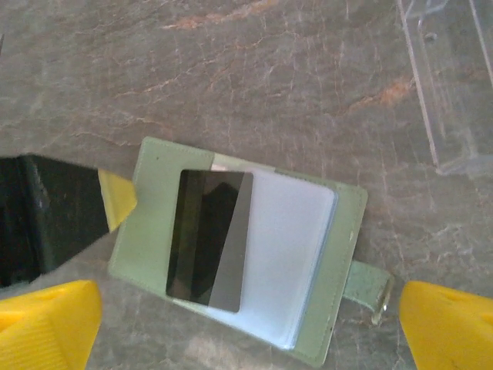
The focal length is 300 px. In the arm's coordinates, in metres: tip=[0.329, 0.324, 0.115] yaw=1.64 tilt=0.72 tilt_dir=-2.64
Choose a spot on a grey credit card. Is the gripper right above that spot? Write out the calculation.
Grey credit card: pixel (214, 198)
Where the gripper would land: (301, 269)
Gap right in the image: about -0.055 m
Gap up in the image: about 0.043 m
Image right, in the arm's axes = (cos(yaw), sin(yaw)) = (cos(1.64), sin(1.64)) = (-0.069, 0.998)
Image up, in the arm's axes = (-sin(yaw), cos(yaw)) = (-0.998, -0.069)
Move = gap right * image right + gap up * image up = -0.055 * (-0.069, 0.998) + 0.043 * (-0.998, -0.069) = (-0.039, -0.058) m
Target = tip + move = (0.329, 0.324) + (-0.039, -0.058) = (0.290, 0.266) m
Length of the move = sqrt((-0.039)^2 + (-0.058)^2) = 0.070 m
Lined up (within 0.02 m)? 0.070 >= 0.02, so no
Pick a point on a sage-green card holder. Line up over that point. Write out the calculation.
Sage-green card holder: pixel (139, 262)
Where the gripper would land: (301, 269)
Gap right in the image: about -0.119 m
Gap up in the image: about 0.000 m
Image right, in the arm's axes = (cos(yaw), sin(yaw)) = (cos(1.64), sin(1.64)) = (-0.069, 0.998)
Image up, in the arm's axes = (-sin(yaw), cos(yaw)) = (-0.998, -0.069)
Move = gap right * image right + gap up * image up = -0.119 * (-0.069, 0.998) + 0.000 * (-0.998, -0.069) = (0.008, -0.119) m
Target = tip + move = (0.329, 0.324) + (0.008, -0.119) = (0.337, 0.205) m
Length of the move = sqrt(0.008^2 + (-0.119)^2) = 0.119 m
Lined up before the move (within 0.02 m)? 0.119 >= 0.02, so no
